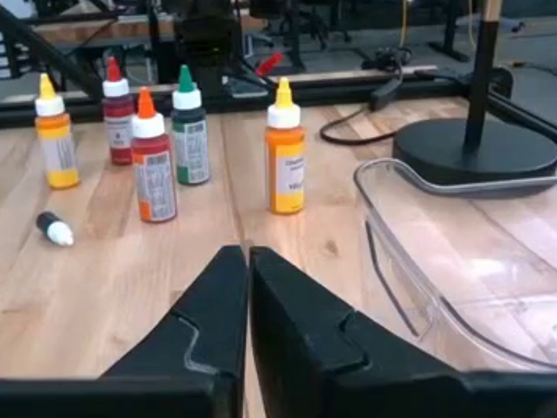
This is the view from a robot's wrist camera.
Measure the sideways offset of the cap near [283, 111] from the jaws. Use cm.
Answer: 5.4 cm right
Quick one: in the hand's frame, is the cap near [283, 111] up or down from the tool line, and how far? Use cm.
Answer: 3.6 cm down
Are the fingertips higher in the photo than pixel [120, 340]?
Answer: yes
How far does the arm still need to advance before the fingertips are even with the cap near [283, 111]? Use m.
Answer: 0.331 m
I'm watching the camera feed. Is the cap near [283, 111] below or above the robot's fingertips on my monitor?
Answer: above
